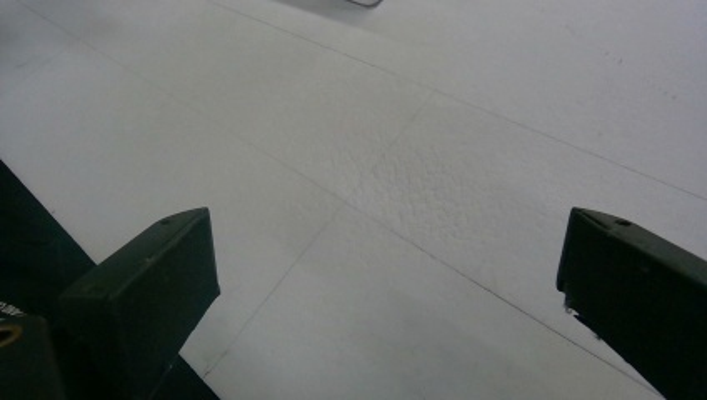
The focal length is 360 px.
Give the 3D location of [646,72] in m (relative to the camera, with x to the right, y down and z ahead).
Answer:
(0.170, -0.074, 0.208)

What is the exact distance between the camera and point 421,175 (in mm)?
199

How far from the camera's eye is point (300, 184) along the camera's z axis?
0.688 ft

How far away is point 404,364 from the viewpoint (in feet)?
0.516

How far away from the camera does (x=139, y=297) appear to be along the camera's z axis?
0.205 ft

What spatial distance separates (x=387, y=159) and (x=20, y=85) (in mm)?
316

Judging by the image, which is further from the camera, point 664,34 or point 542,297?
point 664,34

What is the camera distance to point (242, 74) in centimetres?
26.1

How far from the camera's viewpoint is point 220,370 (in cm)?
16.9

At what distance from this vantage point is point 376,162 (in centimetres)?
20.8

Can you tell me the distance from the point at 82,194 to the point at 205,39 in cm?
14.8

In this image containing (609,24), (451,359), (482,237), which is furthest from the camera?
(609,24)

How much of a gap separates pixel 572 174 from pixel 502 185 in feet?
0.118

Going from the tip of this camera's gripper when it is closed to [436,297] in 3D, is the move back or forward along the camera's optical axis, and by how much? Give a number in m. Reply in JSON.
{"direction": "forward", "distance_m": 0.056}

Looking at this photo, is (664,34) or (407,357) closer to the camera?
(407,357)

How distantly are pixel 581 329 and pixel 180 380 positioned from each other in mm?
180

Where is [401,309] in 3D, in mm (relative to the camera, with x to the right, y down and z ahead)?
(22, 51, 168)

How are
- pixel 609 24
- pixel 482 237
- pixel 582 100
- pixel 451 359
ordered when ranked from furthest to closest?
pixel 609 24 > pixel 582 100 > pixel 482 237 > pixel 451 359

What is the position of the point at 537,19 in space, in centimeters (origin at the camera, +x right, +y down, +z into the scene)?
(12.4, -12.1, 24.1)

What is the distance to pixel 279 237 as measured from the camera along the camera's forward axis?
0.196 m

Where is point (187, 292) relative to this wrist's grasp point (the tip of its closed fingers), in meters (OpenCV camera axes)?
(-0.044, 0.013, -0.035)

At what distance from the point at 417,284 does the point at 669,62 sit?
0.197m

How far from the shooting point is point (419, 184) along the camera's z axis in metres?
0.197

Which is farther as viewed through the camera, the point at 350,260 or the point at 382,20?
the point at 382,20

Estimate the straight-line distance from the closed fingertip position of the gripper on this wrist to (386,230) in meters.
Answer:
0.076

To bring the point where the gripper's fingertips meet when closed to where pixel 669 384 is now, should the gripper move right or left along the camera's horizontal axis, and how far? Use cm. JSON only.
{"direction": "right", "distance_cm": 4.9}

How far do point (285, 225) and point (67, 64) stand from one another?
260mm
